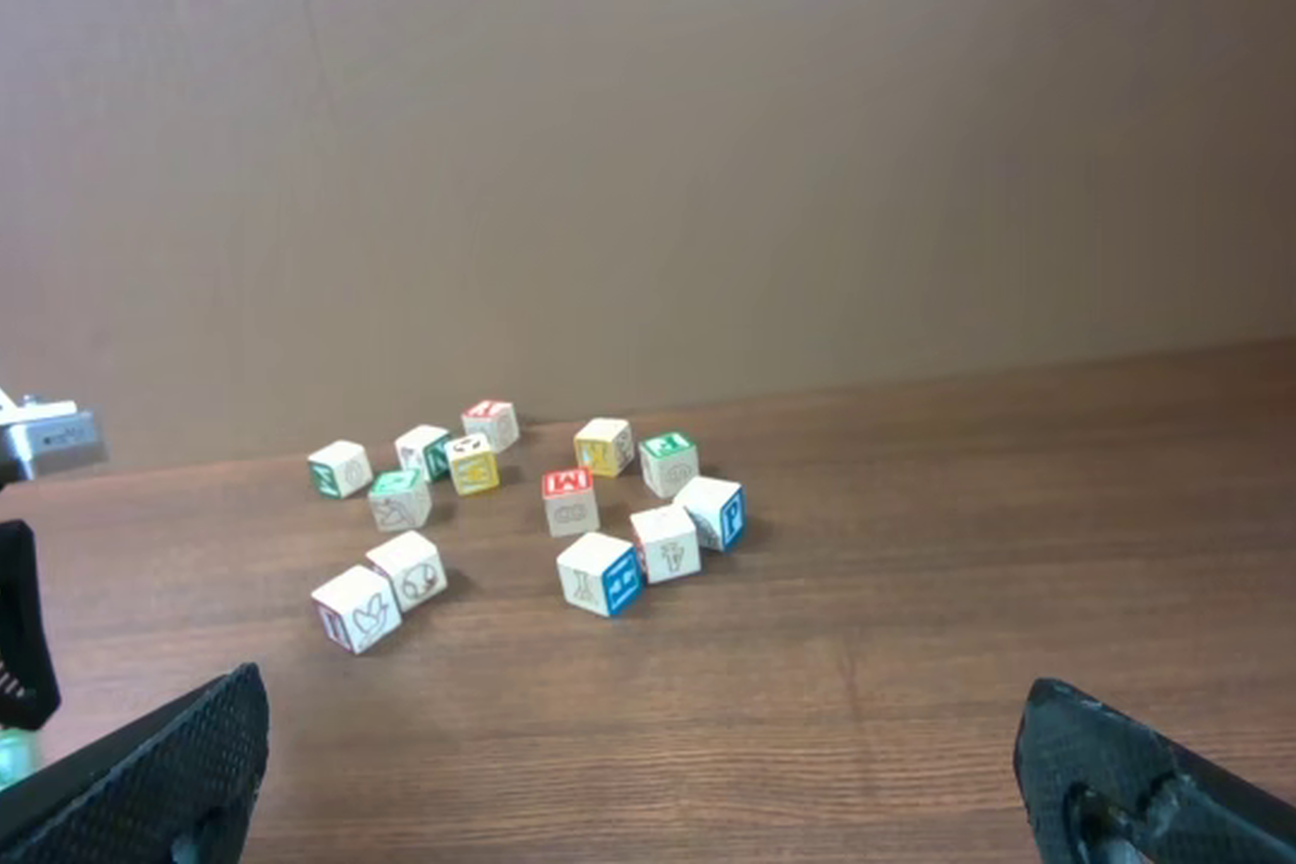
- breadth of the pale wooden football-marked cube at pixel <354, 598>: 3.8cm
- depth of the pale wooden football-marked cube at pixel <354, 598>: 40.6cm
